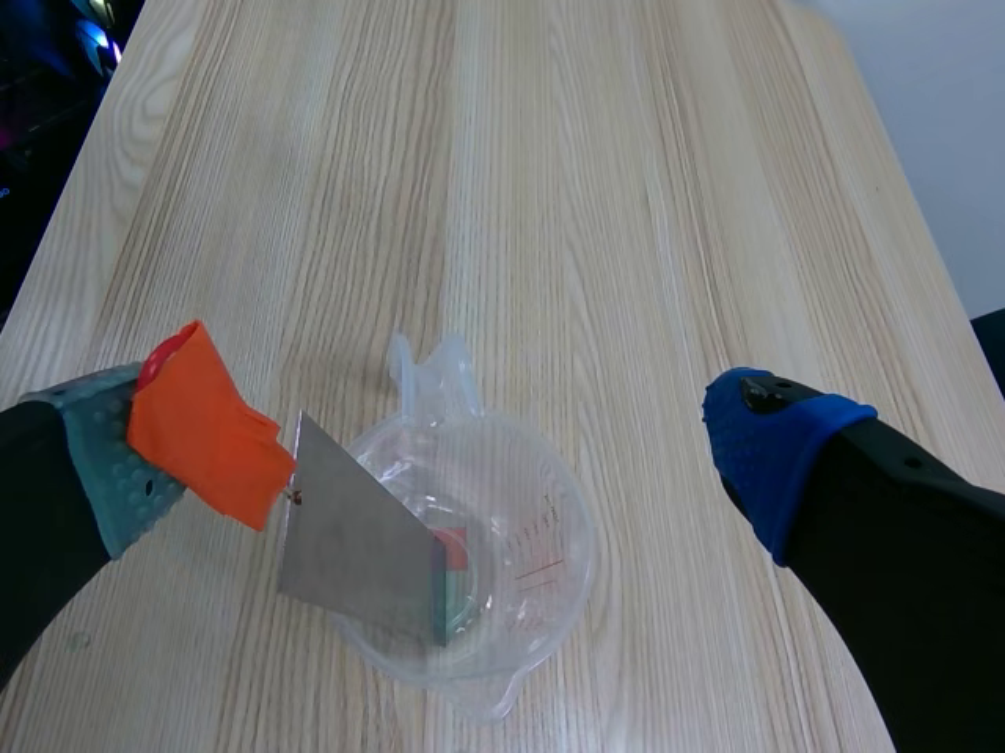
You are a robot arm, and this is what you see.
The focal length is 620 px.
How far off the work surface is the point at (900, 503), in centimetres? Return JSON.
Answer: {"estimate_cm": 23.0}
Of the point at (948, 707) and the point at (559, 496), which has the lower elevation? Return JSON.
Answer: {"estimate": "point at (559, 496)"}
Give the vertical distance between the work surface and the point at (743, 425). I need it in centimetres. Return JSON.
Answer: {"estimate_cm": 20.7}
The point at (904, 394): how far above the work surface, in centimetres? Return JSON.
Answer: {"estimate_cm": 0.0}
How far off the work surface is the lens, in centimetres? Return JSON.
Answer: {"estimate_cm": 28.7}
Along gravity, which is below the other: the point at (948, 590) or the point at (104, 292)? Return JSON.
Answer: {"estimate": "point at (104, 292)"}
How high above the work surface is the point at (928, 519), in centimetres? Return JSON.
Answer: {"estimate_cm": 23.3}
